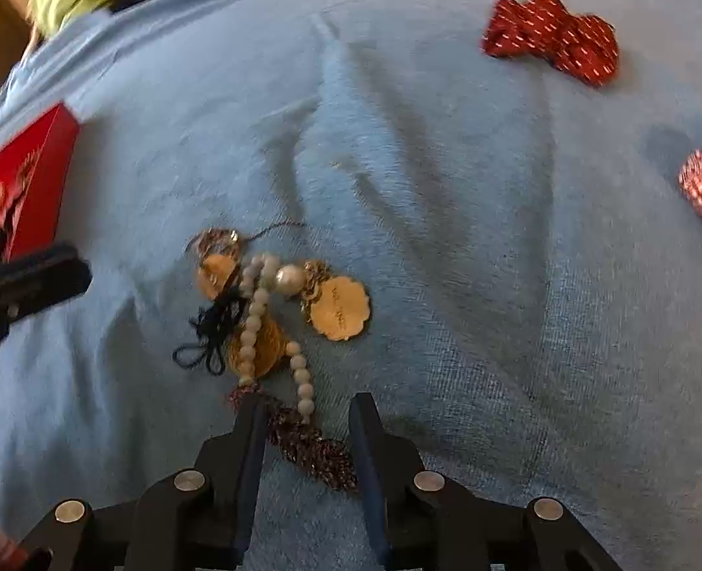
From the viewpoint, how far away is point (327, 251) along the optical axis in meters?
0.170

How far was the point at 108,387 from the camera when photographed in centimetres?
15.6

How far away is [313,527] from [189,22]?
545 millimetres

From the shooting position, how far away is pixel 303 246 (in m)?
0.174

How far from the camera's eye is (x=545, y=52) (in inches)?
7.63

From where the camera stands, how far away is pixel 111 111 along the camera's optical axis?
0.316m

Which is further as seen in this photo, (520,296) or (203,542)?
(520,296)

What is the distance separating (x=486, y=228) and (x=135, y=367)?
0.166 meters

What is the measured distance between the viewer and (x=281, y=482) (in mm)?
123

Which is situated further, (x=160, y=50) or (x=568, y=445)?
(x=160, y=50)

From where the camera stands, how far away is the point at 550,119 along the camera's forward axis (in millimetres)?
184

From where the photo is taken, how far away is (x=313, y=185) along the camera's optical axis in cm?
19.3

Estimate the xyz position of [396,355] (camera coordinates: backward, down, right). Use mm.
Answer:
(-140, 25, 16)

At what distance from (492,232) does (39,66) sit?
2.796 feet

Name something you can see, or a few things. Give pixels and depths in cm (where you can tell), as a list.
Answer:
- dark glittery strand [311, 447]
- polka-dot scrunchie [551, 35]: 18.4 cm

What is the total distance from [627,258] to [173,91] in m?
0.347

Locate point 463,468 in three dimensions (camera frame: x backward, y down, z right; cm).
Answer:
(-11.4, 5.7, 3.7)

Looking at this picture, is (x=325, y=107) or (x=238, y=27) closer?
(x=325, y=107)
